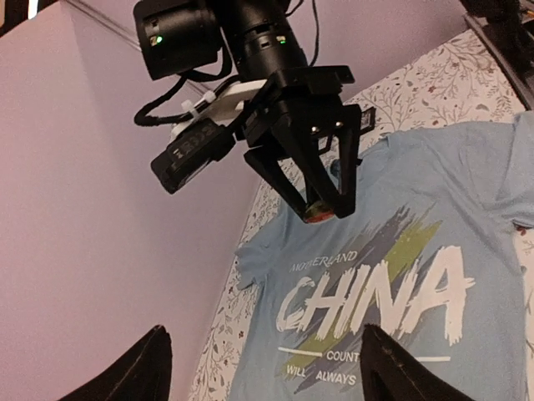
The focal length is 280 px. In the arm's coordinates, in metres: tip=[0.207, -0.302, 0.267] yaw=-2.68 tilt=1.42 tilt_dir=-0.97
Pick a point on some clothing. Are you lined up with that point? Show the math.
Clothing: at (425, 246)
Where the gripper would land if lowered straight down: (441, 391)
Offset right in the image ~ 0.043 m (measured in the arm's xy plane; from this camera angle, the point appears left of the landing spot)
Offset up in the image ~ 0.177 m
Image right, in the arm's axes = (cos(yaw), sin(yaw)) = (cos(-2.68), sin(-2.68)) = (-0.895, -0.445)
Image up, in the arm's axes = (-sin(yaw), cos(yaw)) = (0.445, -0.895)
Move = offset right * image right + offset up * image up = 0.043 * (-0.895, -0.445) + 0.177 * (0.445, -0.895) = (0.040, -0.178) m
New position = tip + move = (0.207, -0.302) + (0.040, -0.178) = (0.247, -0.480) m
Distance to move = sqrt(0.040**2 + (-0.178)**2) = 0.182 m
Lined up (within 0.02 m)? 0.182 >= 0.02, so no
